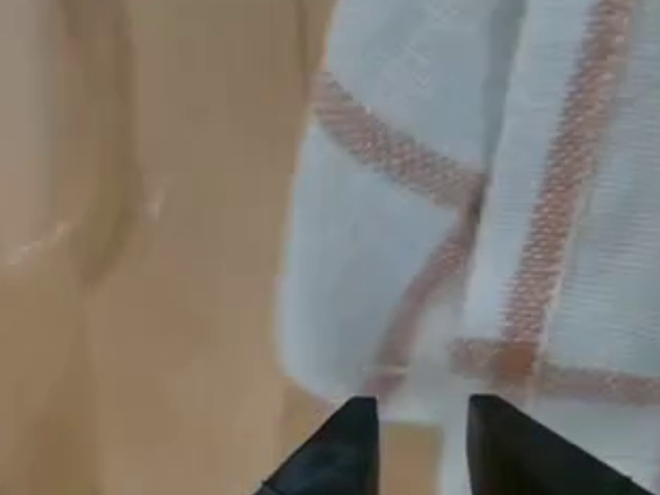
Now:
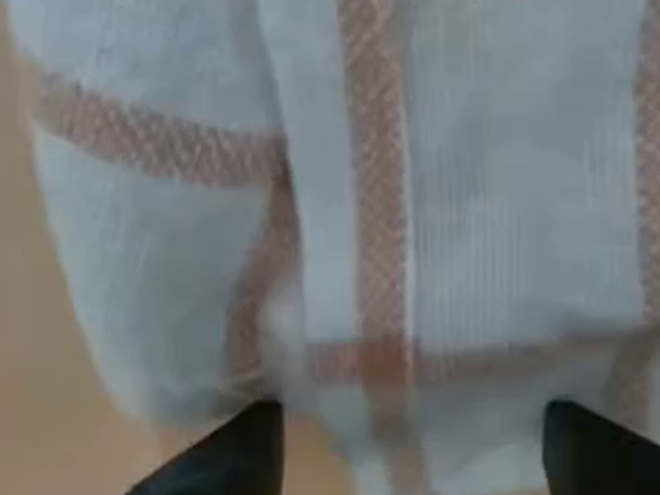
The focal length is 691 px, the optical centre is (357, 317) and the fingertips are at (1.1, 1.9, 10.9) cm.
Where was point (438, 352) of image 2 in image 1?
[560, 365]
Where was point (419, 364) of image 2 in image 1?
[543, 372]
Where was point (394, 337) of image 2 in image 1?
[529, 345]
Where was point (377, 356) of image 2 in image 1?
[511, 358]
